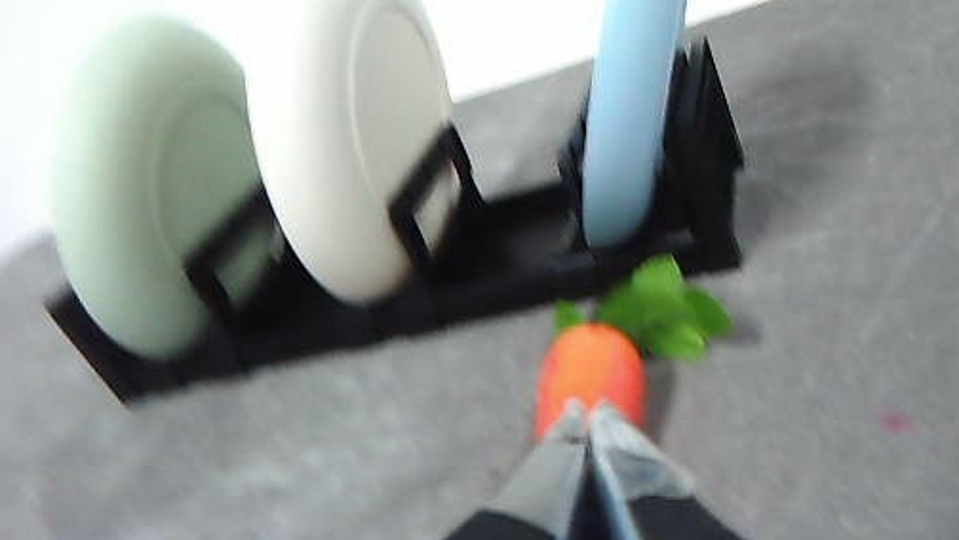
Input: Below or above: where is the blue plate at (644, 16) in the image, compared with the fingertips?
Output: In the image, the blue plate at (644, 16) is above the fingertips.
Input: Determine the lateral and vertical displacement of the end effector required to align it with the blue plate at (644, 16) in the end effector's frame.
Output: Correction is 22mm to the right and 42mm up.
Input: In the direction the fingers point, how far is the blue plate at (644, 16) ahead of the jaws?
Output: About 232mm along the axis.
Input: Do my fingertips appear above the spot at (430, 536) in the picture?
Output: Yes.
